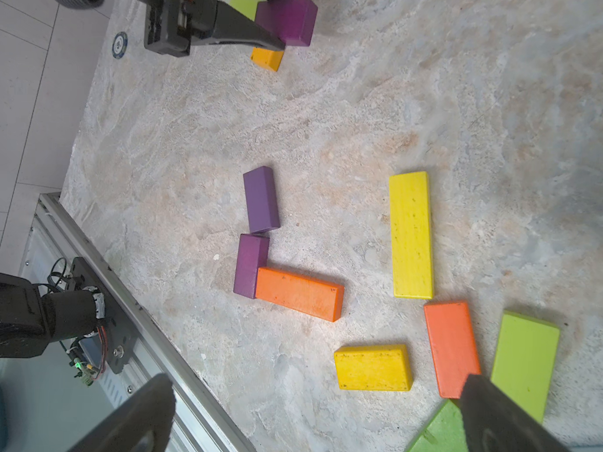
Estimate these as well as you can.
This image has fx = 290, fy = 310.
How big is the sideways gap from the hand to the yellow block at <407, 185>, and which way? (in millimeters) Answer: 69 mm right.
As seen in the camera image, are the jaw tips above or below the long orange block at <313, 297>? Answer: Below.
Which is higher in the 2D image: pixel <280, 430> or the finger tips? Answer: The finger tips.
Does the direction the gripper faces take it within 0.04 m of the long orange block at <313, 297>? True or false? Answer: False.
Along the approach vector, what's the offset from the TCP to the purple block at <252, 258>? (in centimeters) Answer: Around 19.5 cm.
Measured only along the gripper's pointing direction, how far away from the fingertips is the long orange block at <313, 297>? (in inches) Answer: Around 5.8 in.
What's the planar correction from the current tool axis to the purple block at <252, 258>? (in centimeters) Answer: 7.0 cm left, 8.4 cm down.
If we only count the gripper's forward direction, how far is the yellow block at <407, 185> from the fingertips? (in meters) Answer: Around 0.158 m.
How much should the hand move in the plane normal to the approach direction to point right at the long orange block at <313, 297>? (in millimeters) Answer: 5 mm left, 92 mm down.
